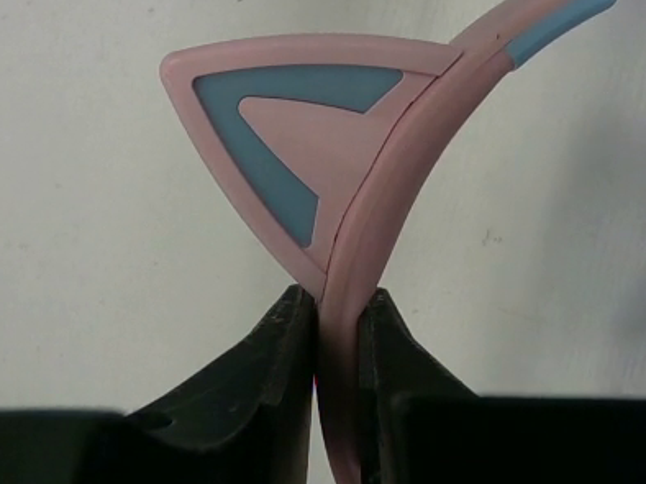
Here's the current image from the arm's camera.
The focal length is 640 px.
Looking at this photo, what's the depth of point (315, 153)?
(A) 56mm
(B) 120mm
B

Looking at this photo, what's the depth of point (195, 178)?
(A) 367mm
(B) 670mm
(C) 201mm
A

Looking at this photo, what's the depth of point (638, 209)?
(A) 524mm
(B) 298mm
B

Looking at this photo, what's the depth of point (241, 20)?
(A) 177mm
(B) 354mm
B

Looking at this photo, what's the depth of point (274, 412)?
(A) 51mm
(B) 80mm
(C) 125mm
B

